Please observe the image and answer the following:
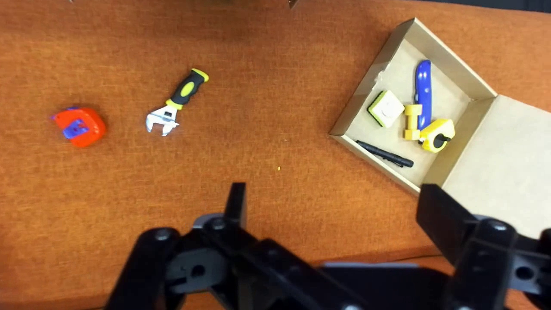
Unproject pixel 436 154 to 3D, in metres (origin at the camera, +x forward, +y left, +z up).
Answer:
(0.668, -0.339, 0.004)

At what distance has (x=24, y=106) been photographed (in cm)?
46.2

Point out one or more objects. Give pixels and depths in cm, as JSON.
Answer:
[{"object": "black pen", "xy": [385, 154], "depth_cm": 61.3}, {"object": "open cardboard box", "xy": [447, 63], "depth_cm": 60.8}, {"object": "red tape measure", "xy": [88, 129], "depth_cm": 45.7}, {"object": "sponge", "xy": [388, 109], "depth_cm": 59.8}, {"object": "orange couch", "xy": [258, 129], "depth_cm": 56.3}, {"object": "yellow tape measure", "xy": [437, 134], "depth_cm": 61.9}]

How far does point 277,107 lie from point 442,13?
0.41 metres

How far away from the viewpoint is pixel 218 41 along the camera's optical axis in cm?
52.5

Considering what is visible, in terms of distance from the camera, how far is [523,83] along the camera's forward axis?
0.72 m

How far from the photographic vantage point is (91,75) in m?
0.48

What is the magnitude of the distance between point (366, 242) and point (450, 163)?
23.0 cm

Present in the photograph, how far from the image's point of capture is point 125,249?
523 mm

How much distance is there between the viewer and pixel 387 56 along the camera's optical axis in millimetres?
572

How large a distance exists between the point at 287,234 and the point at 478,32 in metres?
0.58

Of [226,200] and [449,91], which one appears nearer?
[226,200]

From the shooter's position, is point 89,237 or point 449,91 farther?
point 449,91

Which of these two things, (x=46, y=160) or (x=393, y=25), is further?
(x=393, y=25)

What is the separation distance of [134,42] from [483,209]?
674 mm

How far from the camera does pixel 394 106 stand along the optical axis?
60.0cm

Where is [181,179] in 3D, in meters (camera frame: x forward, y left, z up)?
(0.536, 0.159, -0.039)

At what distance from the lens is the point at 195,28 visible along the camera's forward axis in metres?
0.51
